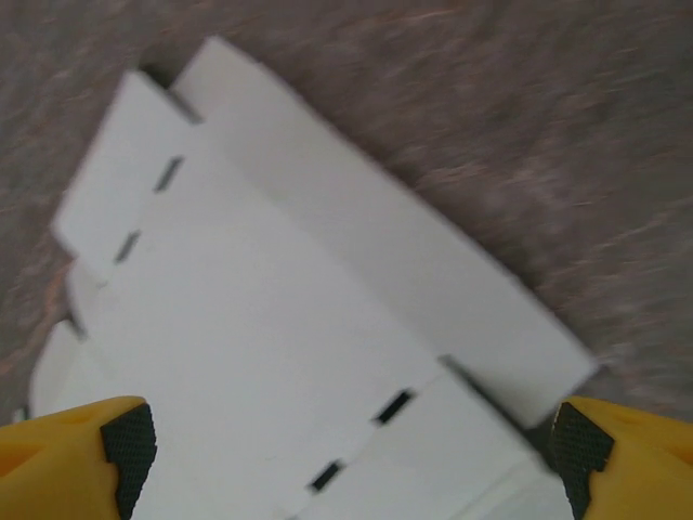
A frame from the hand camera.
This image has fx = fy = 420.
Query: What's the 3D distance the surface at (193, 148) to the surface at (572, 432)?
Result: About 0.189 meters, straight-line.
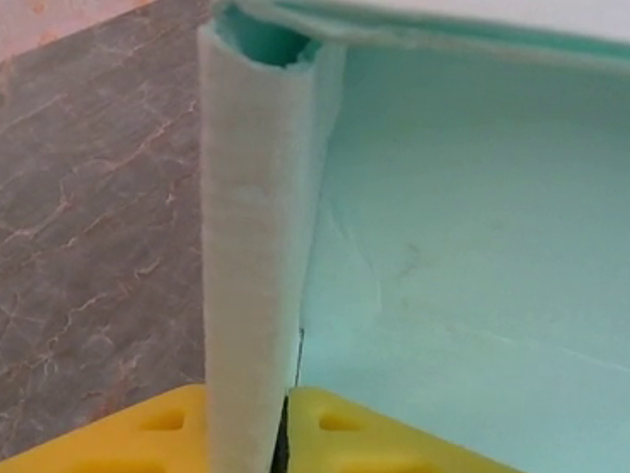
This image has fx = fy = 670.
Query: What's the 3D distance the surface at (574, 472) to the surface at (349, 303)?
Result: About 0.060 meters, straight-line.
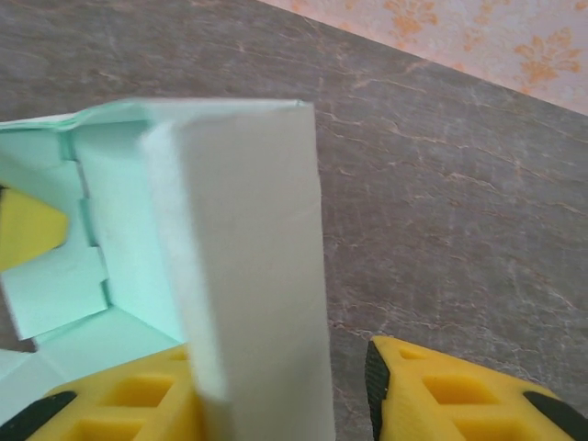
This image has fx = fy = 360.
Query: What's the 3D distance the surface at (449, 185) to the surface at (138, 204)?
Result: About 0.240 meters, straight-line.
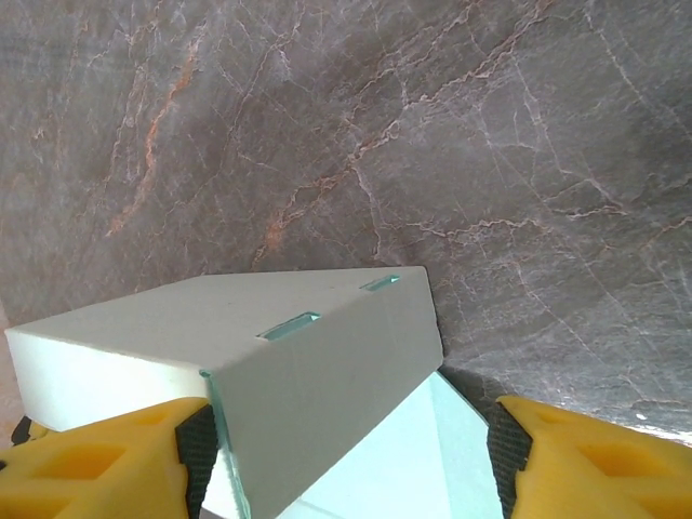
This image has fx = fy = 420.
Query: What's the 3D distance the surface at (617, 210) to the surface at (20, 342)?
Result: About 0.225 meters, straight-line.
